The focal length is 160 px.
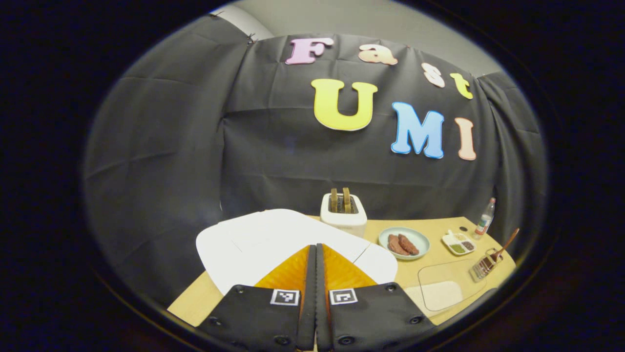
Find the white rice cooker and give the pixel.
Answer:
(263, 239)

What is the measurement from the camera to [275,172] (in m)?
0.820

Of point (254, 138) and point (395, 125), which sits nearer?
point (395, 125)

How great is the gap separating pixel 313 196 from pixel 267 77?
0.864 metres

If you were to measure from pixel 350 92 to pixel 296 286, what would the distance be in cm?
87.5

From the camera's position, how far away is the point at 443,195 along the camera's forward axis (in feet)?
2.174

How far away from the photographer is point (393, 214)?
0.755 metres

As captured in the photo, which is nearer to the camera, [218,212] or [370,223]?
[370,223]

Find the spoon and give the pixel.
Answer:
(507, 243)

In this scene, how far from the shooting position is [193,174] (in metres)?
0.667

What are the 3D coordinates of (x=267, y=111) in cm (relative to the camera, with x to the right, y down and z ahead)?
(-25.1, -42.3, 77.6)

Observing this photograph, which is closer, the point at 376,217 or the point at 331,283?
the point at 331,283

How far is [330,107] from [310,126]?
0.511 feet

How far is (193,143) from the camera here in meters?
0.634

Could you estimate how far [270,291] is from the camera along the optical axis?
0.214 ft

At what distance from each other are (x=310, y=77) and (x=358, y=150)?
542mm

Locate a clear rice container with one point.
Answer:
(482, 268)

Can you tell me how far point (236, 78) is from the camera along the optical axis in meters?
0.779

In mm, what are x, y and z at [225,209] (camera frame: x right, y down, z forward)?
(-584, 241, 915)

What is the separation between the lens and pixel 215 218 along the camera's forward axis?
85.0 centimetres

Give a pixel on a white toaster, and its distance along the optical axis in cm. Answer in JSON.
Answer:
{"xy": [343, 219], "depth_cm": 42.5}
